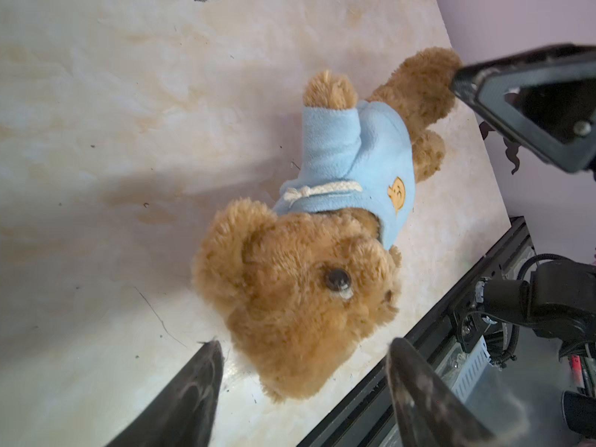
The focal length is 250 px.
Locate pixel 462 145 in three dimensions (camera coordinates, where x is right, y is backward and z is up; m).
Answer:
(0.337, -0.496, 0.149)

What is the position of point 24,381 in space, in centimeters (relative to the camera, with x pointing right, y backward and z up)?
(-16.1, -15.5, -8.7)

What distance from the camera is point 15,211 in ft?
0.533

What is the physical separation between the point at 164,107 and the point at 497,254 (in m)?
0.607

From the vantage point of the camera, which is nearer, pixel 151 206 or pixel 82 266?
pixel 82 266

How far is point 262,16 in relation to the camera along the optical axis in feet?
0.934

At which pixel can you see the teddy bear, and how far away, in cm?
[290,289], 14.1 cm

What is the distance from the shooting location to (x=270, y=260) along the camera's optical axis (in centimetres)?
14.4

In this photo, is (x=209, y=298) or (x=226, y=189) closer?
(x=209, y=298)

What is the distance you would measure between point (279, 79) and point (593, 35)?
2.015 ft

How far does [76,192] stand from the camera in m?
0.179

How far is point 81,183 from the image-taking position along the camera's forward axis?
18.1 cm

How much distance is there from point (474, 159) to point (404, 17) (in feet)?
0.986

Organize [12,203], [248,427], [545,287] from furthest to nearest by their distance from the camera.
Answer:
[545,287], [248,427], [12,203]

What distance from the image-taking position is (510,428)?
0.412 metres

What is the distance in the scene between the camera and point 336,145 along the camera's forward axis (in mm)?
185

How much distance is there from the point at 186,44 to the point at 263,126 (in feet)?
0.323

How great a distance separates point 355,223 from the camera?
0.175m
